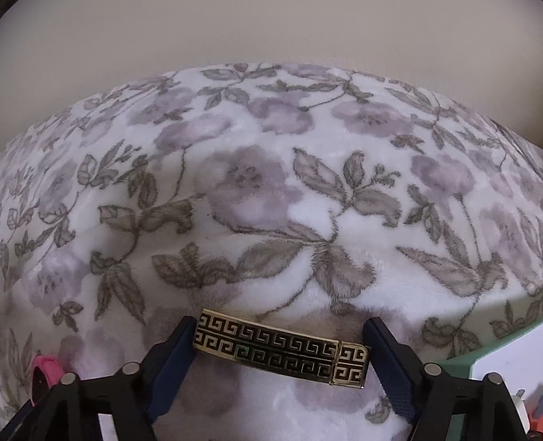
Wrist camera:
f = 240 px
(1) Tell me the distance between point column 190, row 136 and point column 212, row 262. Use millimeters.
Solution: 117
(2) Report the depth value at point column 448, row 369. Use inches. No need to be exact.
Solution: 3
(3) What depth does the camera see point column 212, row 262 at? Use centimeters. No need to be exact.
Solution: 13
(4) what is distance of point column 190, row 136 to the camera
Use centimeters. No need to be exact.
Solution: 19
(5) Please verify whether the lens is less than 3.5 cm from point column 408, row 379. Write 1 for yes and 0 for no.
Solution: 0
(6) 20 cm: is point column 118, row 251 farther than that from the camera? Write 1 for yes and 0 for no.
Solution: 0
